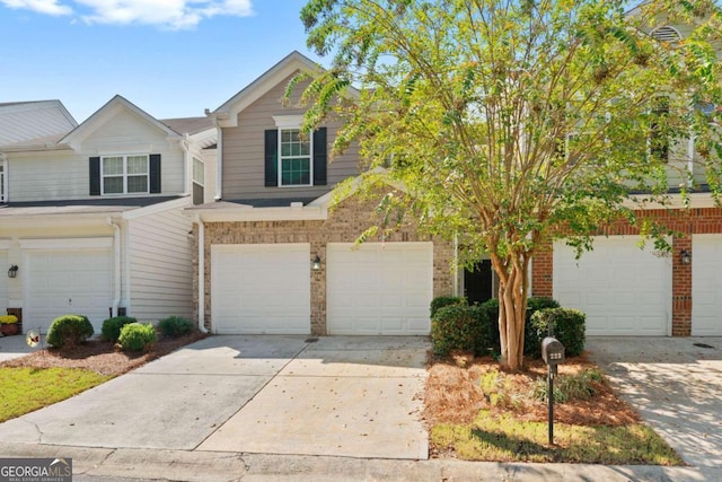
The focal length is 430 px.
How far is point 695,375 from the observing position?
277 inches

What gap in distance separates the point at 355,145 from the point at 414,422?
8143 millimetres

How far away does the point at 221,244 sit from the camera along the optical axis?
36.6 ft

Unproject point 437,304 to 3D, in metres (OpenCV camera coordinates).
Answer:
(1.73, 1.43, 9.74)

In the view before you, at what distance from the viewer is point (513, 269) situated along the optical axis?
677 cm

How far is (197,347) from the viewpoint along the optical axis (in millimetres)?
9828

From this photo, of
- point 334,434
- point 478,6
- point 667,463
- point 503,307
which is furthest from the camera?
point 503,307

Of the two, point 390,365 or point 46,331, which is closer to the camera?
point 390,365

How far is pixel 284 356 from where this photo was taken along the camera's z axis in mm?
8828

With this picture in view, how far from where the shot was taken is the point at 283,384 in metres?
7.11

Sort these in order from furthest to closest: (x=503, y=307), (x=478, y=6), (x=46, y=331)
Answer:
(x=46, y=331) → (x=503, y=307) → (x=478, y=6)

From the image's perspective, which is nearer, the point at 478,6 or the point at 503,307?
the point at 478,6

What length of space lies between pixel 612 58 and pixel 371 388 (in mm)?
5829

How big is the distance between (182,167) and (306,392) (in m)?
9.10

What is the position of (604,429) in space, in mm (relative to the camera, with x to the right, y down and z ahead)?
(2800, 2170, 4945)

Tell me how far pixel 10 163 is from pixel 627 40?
17.0 meters

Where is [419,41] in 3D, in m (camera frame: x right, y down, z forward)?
(0.84, -2.90, 6.23)

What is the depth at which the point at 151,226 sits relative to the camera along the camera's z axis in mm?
12227

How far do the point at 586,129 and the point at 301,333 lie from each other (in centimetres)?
778

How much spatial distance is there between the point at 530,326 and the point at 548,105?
4.05m

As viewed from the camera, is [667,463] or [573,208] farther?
[573,208]

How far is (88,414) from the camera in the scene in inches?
237

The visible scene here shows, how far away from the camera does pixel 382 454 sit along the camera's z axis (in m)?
4.61
